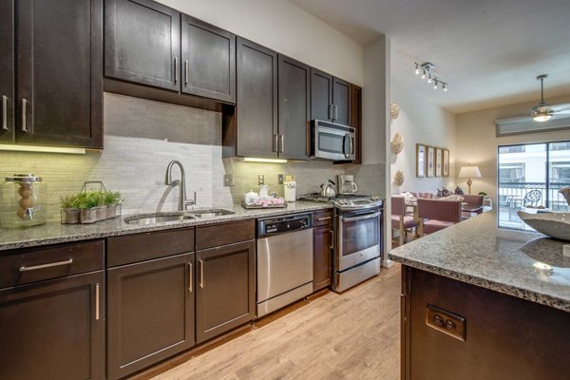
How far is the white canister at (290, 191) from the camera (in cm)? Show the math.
Opposite edges: (289, 180), (289, 202)
Physical size ≈ 23.9 cm
Apparent size = 202 - 180 = 22 px
Focal length ≈ 250 px
Depth = focal length * physical size / apparent size = 250 * 23.9 / 22 = 271.6 cm
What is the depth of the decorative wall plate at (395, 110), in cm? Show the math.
Opposite edges: (394, 102), (394, 119)
Physical size ≈ 33.8 cm
Apparent size = 119 - 102 = 17 px
Depth = focal length * physical size / apparent size = 250 * 33.8 / 17 = 497.1 cm
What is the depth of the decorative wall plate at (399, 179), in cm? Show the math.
Opposite edges: (399, 170), (398, 187)
Physical size ≈ 33.8 cm
Apparent size = sqrt((399 - 398)^2 + (187 - 170)^2) = 17 px
Depth = focal length * physical size / apparent size = 250 * 33.8 / 17 = 497.1 cm
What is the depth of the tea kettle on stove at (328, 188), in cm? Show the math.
Opposite edges: (328, 179), (328, 197)
Physical size ≈ 23.2 cm
Apparent size = 197 - 179 = 18 px
Depth = focal length * physical size / apparent size = 250 * 23.2 / 18 = 322.2 cm
